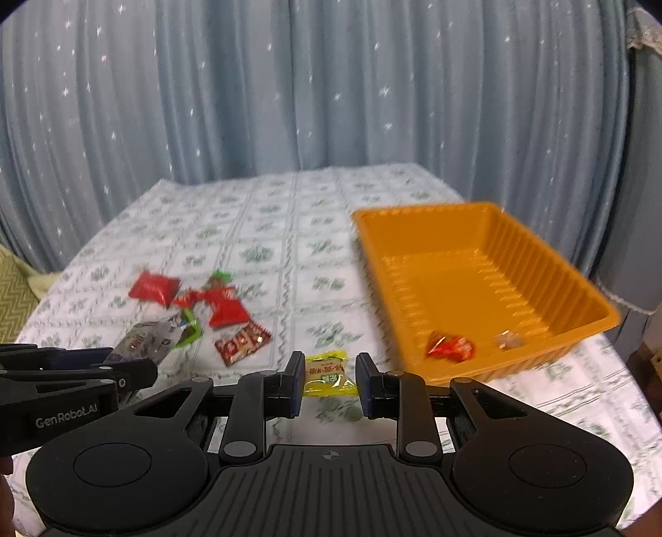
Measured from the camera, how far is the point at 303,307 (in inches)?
13.56

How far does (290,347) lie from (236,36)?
86.6 centimetres

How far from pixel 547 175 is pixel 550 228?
22.5cm

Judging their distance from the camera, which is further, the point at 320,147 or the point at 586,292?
the point at 320,147

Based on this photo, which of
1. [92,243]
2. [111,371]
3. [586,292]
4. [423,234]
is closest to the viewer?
[111,371]

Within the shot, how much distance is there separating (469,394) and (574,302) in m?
0.26

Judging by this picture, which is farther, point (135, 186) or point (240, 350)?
point (135, 186)

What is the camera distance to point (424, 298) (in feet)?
1.12

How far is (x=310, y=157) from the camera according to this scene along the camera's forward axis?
81.9cm

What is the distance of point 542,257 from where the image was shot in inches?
11.44

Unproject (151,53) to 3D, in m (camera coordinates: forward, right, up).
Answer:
(0.581, -0.506, 0.661)

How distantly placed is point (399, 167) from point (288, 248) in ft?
1.58

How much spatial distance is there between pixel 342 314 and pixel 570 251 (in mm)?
1242

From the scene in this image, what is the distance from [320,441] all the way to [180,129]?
897 millimetres

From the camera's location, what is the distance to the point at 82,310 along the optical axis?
36.0cm

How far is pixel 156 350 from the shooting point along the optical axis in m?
0.18

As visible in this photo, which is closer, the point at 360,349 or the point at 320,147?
the point at 360,349

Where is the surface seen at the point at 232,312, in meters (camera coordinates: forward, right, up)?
(0.328, -0.106, -0.029)

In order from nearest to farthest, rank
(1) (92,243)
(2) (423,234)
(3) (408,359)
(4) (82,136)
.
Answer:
(3) (408,359), (2) (423,234), (1) (92,243), (4) (82,136)

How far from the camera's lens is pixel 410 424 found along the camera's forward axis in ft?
0.22

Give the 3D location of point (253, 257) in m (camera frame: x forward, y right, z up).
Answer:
(0.438, -0.110, 0.041)

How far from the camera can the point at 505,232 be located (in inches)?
14.14

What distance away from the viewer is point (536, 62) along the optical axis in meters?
0.64
